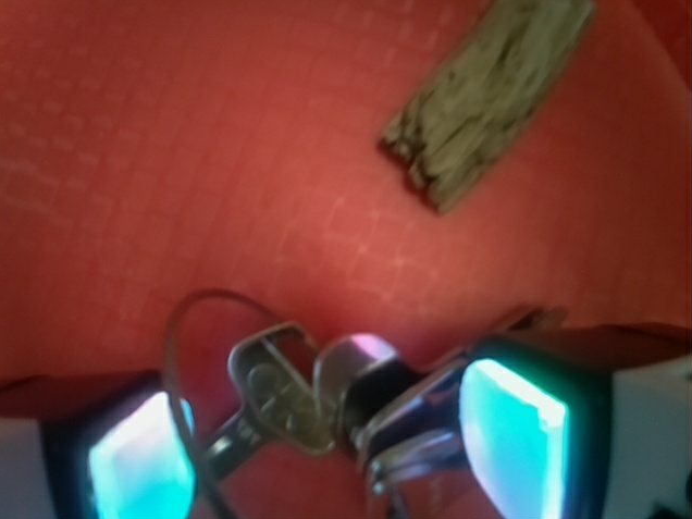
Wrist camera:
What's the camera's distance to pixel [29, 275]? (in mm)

About 77 mm.

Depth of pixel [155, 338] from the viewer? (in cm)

7.5 cm or so.

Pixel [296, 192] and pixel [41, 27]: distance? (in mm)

I'd say 87 mm.

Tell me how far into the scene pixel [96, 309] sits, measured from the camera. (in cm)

The depth is 7.6 cm.

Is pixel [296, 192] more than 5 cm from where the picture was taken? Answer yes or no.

yes

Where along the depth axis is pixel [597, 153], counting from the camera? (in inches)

3.2 in.

